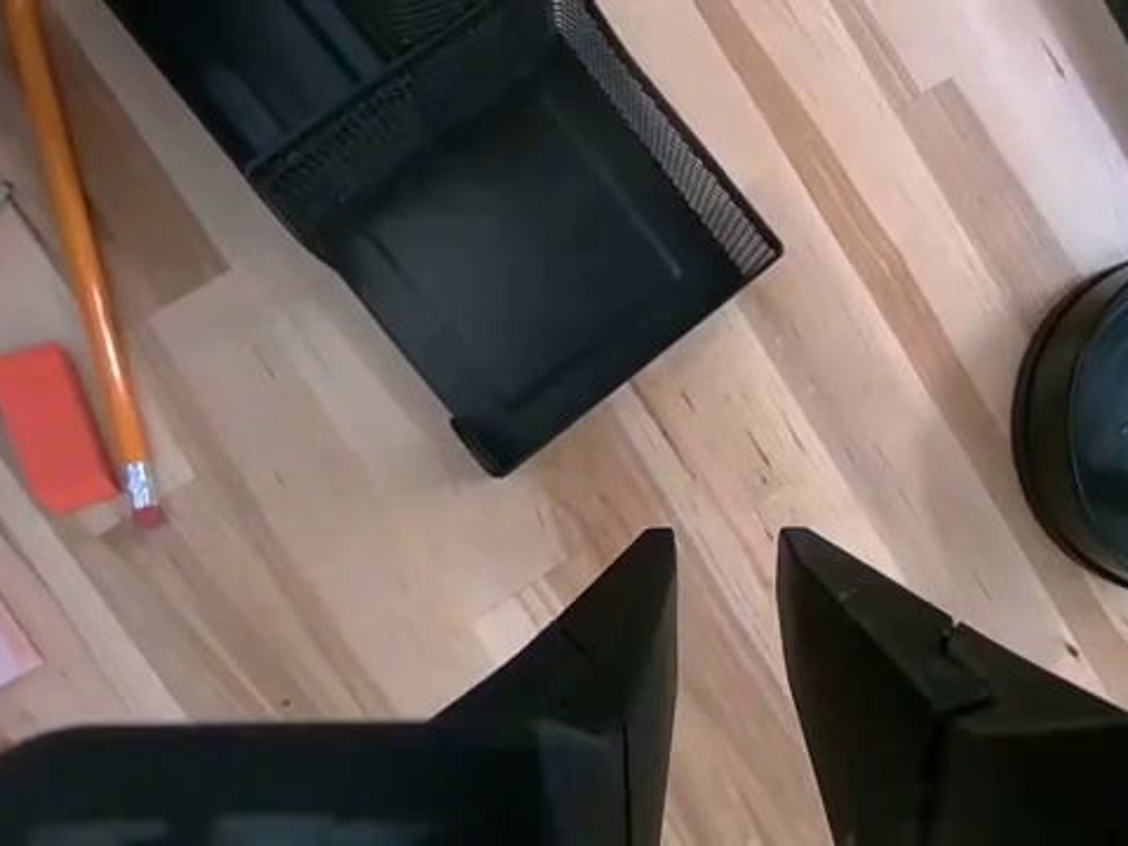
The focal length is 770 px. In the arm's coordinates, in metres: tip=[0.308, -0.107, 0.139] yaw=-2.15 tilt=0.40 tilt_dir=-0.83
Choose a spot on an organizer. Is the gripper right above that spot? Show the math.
Organizer: at (454, 137)
Going straight down, the gripper lands at: (649, 491)
Offset right in the image: about -0.064 m
Offset up in the image: about 0.114 m
Image right, in the arm's axes = (cos(yaw), sin(yaw)) = (cos(-2.15), sin(-2.15)) = (-0.547, -0.837)
Image up, in the arm's axes = (-sin(yaw), cos(yaw)) = (0.837, -0.547)
Move = offset right * image right + offset up * image up = -0.064 * (-0.547, -0.837) + 0.114 * (0.837, -0.547) = (0.130, -0.009) m
Target = tip + move = (0.308, -0.107) + (0.130, -0.009) = (0.438, -0.116) m
Length of the move = sqrt(0.130^2 + (-0.009)^2) = 0.130 m
Lined up (within 0.02 m)? 0.130 >= 0.02, so no
